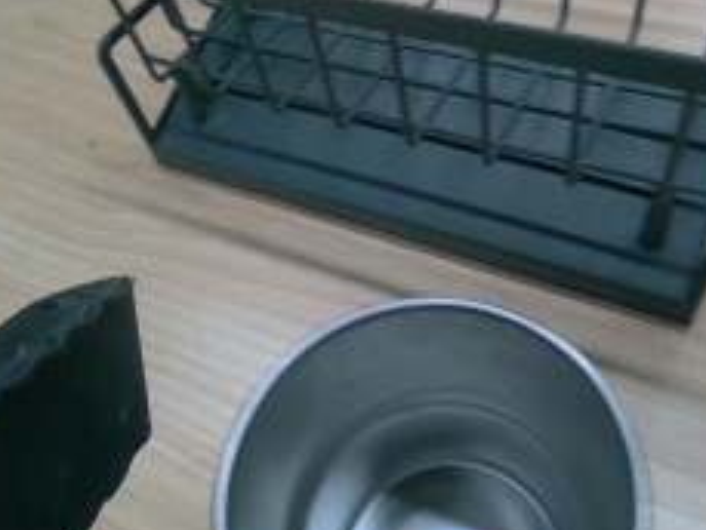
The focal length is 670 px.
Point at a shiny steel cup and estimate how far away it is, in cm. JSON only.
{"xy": [436, 494], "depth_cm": 19.3}
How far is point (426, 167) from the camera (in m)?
0.253
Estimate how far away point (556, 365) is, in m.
0.137
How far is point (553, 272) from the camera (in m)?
0.232
